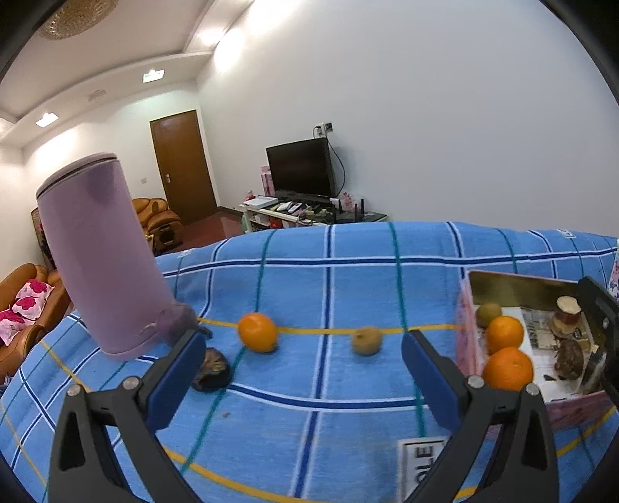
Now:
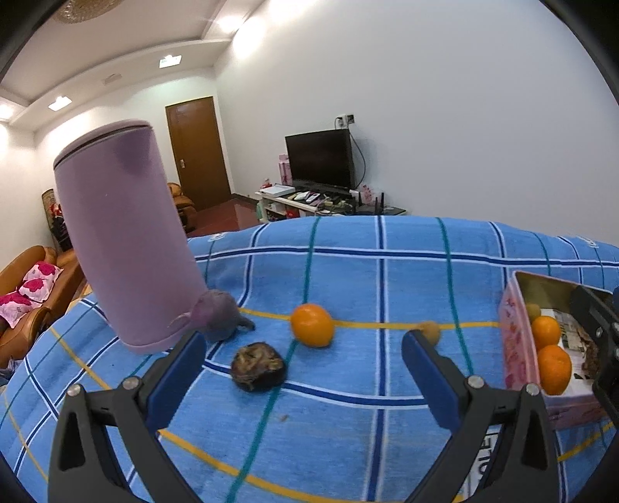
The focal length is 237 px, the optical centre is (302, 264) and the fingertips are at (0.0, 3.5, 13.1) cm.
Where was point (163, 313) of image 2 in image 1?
[135, 324]
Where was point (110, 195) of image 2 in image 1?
[84, 223]
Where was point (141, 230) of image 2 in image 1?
[111, 252]
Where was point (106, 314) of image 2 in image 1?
[88, 327]
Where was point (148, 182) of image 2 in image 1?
[115, 210]
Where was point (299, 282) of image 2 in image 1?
[252, 293]
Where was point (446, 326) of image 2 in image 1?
[390, 331]
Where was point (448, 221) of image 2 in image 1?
[401, 225]
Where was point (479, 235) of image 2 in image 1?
[433, 237]
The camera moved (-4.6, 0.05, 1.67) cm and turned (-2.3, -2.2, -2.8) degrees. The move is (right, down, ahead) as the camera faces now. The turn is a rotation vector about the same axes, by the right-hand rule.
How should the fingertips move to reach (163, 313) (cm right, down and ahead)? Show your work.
Match in image 1: (135, 324)
Lens distortion: too large to triangulate
Depth by eye ≈ 20.5 cm
Right of the camera ≈ -14.0 cm
Down from the camera ≈ 4.9 cm
From the fingertips = (right, down, depth) - fingertips = (-14.0, 4.9, 20.5) - (0.0, 3.5, 13.1) = (-14.0, 1.4, 7.4) cm
If I closed now, would that point be between the fingertips? no
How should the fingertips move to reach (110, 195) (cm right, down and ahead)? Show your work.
Match in image 1: (84, 223)
Lens distortion: too large to triangulate
Depth by eye ≈ 14.5 cm
Right of the camera ≈ -16.4 cm
Down from the camera ≈ -5.9 cm
From the fingertips = (right, down, depth) - fingertips = (-16.4, -5.9, 14.5) - (0.0, 3.5, 13.1) = (-16.4, -9.4, 1.4) cm
If I closed now, would that point be between the fingertips? no
